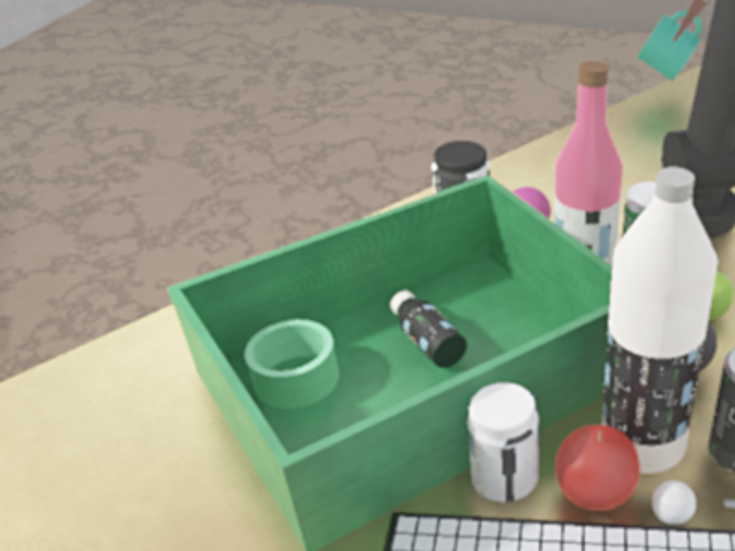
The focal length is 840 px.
Of the spot at pixel (510, 167) and the bottle located at (430, 330), the camera is closer to the bottle located at (430, 330).
Seen from the camera, the mug located at (667, 48) lies at a depth of 139.5 cm.
The depth at the spot at pixel (411, 339) is 97.3 cm.
The camera is separated from the spot at pixel (635, 389) by 73.6 cm.
